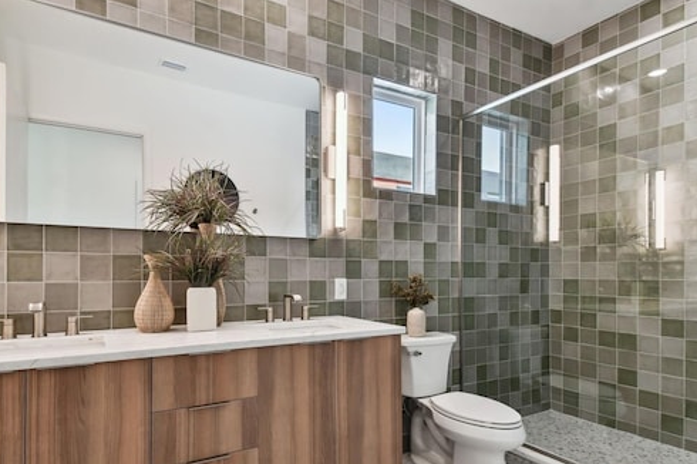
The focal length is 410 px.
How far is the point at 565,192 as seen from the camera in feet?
8.54

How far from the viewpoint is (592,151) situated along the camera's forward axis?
8.45 feet

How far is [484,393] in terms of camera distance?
107 inches

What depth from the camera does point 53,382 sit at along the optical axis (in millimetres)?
1082

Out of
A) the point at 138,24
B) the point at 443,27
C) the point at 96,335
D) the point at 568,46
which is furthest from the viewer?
the point at 568,46

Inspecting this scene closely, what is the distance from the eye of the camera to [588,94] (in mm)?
2583

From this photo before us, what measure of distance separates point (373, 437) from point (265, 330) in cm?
63

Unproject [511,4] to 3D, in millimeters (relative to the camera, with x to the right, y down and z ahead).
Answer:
(1028, -1446, 2846)

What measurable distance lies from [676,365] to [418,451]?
58.5 inches

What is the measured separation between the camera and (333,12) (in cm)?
230

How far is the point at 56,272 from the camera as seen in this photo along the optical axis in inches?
58.9

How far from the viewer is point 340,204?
2.21 metres

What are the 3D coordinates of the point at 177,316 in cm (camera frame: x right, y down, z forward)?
(-75, 37, 171)

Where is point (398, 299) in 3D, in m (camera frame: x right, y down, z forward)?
(0.29, 0.40, 2.44)

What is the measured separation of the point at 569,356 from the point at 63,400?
2.77m

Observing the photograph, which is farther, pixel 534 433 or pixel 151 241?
pixel 534 433

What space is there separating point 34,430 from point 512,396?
8.58 feet

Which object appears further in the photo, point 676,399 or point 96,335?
point 676,399

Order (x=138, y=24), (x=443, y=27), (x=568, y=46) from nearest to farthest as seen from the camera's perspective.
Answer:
(x=138, y=24), (x=443, y=27), (x=568, y=46)

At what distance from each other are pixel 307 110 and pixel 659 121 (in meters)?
1.92

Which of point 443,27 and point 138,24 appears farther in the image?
point 443,27

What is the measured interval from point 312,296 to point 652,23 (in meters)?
2.74

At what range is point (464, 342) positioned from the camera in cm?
272
